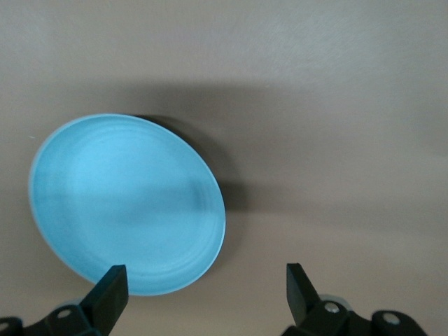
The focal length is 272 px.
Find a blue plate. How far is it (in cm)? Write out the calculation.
Pixel: (126, 203)
Edges: (30, 175), (224, 232)
Size in pixels = sqrt((224 - 30)^2 + (232 - 175)^2) = 202 px
True size ≈ 20.5 cm
Distance from the camera = focal length * true size / size in pixels = 272 * 20.5 / 202 = 27.6 cm
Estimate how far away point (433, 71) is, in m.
0.217
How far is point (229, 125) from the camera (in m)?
0.249
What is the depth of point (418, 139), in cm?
23.5
